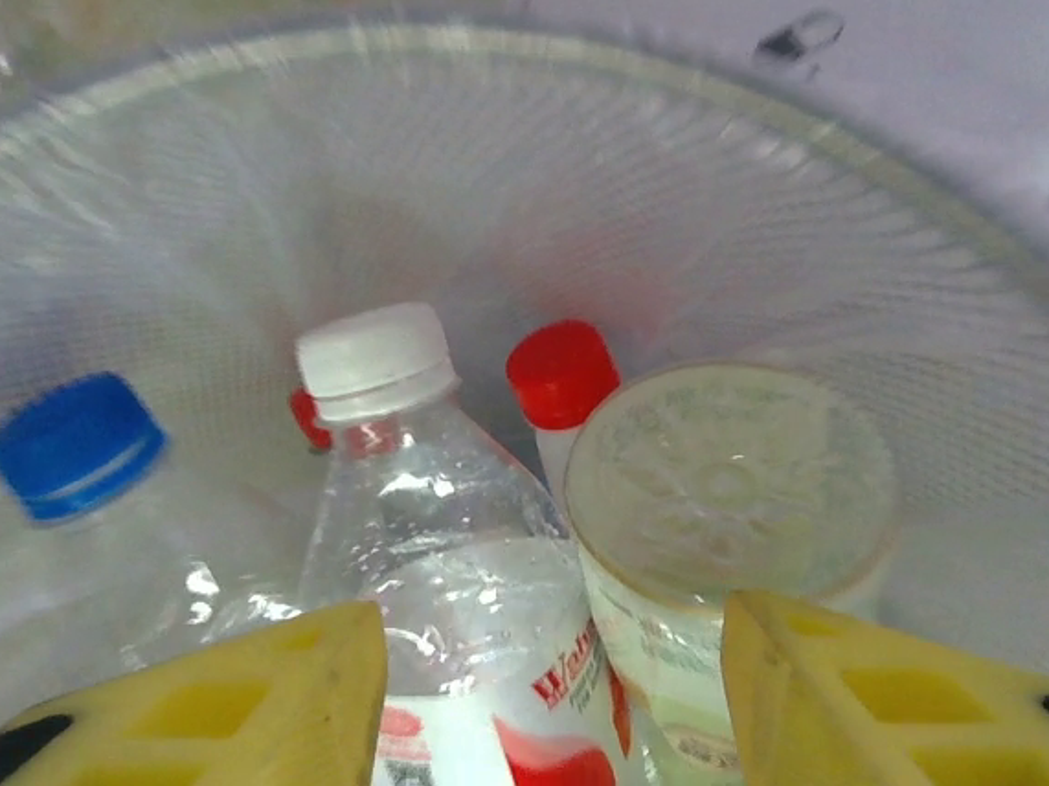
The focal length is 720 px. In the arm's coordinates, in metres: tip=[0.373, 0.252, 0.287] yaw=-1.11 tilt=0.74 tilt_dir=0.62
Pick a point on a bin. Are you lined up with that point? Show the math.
Bin: at (500, 65)
Where the gripper would land, going straight down: (591, 609)
Gap right in the picture ≈ -0.004 m
Gap up in the picture ≈ 0.078 m
Picture right, in the arm's axes = (cos(yaw), sin(yaw)) = (cos(-1.11), sin(-1.11)) = (0.445, -0.896)
Picture up, in the arm's axes = (-sin(yaw), cos(yaw)) = (0.896, 0.445)
Move = gap right × picture right + gap up × picture up = -0.004 × (0.445, -0.896) + 0.078 × (0.896, 0.445) = (0.068, 0.038) m
Goal = tip + move = (0.373, 0.252) + (0.068, 0.038) = (0.441, 0.290) m
Distance to move = √(0.068² + 0.038²) = 0.078 m
Lined up (within 0.02 m)? 0.078 ≥ 0.02, so no
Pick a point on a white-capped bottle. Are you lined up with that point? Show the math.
White-capped bottle: at (416, 533)
Where the gripper would land, going straight down: (591, 609)
Gap right in the picture ≈ -0.036 m
Gap up in the picture ≈ 0.015 m
Picture right, in the arm's axes = (cos(yaw), sin(yaw)) = (cos(-1.11), sin(-1.11)) = (0.445, -0.896)
Picture up, in the arm's axes = (-sin(yaw), cos(yaw)) = (0.896, 0.445)
Move = gap right × picture right + gap up × picture up = -0.036 × (0.445, -0.896) + 0.015 × (0.896, 0.445) = (-0.003, 0.039) m
Goal = tip + move = (0.373, 0.252) + (-0.003, 0.039) = (0.370, 0.291) m
Distance to move = √((-0.003)² + 0.039²) = 0.039 m
Lined up (within 0.02 m)? 0.039 ≥ 0.02, so no
